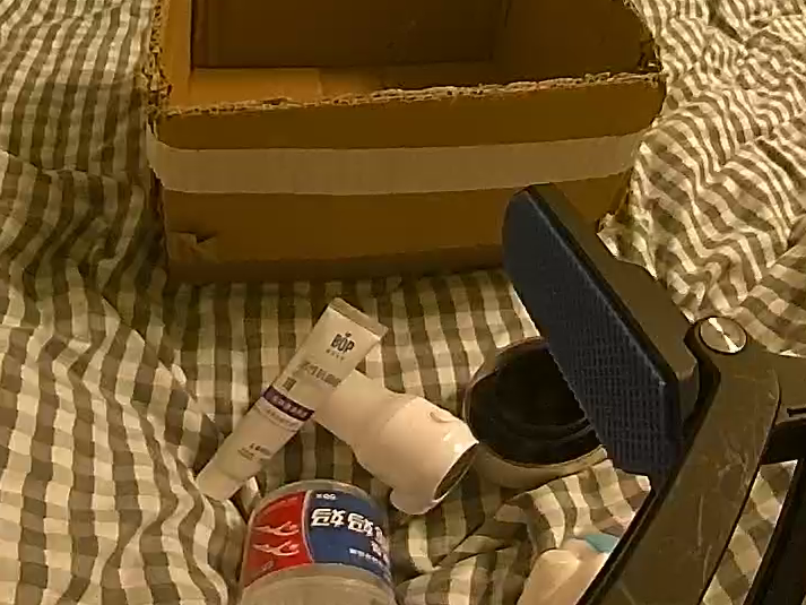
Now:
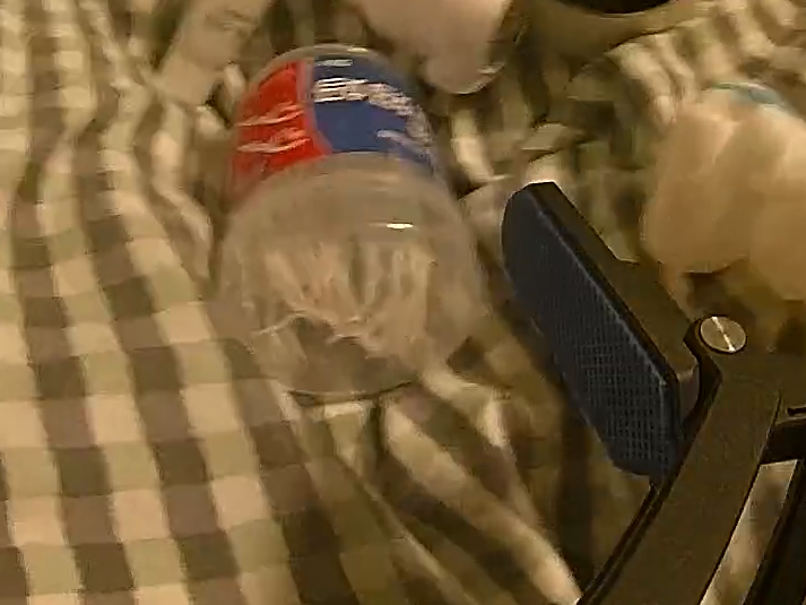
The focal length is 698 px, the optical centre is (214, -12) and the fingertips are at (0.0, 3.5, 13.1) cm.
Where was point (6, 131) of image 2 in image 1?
[102, 523]
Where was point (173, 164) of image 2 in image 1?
[204, 544]
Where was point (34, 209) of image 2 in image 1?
[116, 571]
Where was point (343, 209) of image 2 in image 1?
[318, 594]
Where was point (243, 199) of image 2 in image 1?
[254, 581]
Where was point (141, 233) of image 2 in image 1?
[188, 595]
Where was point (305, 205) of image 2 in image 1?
[294, 589]
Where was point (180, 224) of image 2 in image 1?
[210, 590]
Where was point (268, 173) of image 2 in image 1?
[273, 569]
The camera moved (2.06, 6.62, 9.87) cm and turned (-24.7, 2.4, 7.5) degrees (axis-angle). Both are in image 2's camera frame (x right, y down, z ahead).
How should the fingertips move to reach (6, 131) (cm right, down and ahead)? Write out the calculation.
In image 1: (102, 523)
Lens distortion: significant, but it mostly cancels in the depth
Corrected for the turn = (102, 523) rotated by (24.7, -2.4, -7.5) degrees = (136, 157)
Parallax in x = 136 - 6 = 130 px
Pixels from centre = 136 - 214 = -78 px
Depth = (focal length * move right - pixels from centre * move ahead) / parallax = (698 * 2.06 - (-78) * 9.87) / 130 = (1437.88 - (-769.86)) / 130 = 2207.74 / 130 = 17.0 cm
Right of the camera ~ -5.3 cm
Down from the camera ~ 3.7 cm
From the fingertips = (right, down, depth) - fingertips = (-5.3, 3.7, 17.0) - (0.0, 3.5, 13.1) = (-5.3, 0.2, 3.9) cm
Would closing now pinch that exact spot? no
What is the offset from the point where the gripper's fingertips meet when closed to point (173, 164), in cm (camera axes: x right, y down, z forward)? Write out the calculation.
In image 1: (204, 544)
Lens distortion: too large to triangulate
Estimated depth ~ 20.1 cm
Right of the camera = (x - centre x) * depth / focal length = (173 - 214) * 20.1 / 698 = -1.2 cm
Down from the camera = (y - centre y) * depth / focal length = (164 - (-12)) * 20.1 / 698 = 5.1 cm
From the fingertips = (right, down, depth) - fingertips = (-1.2, 5.1, 20.1) - (0.0, 3.5, 13.1) = (-1.2, 1.6, 7.0) cm
Would closing now pinch that exact spot? no
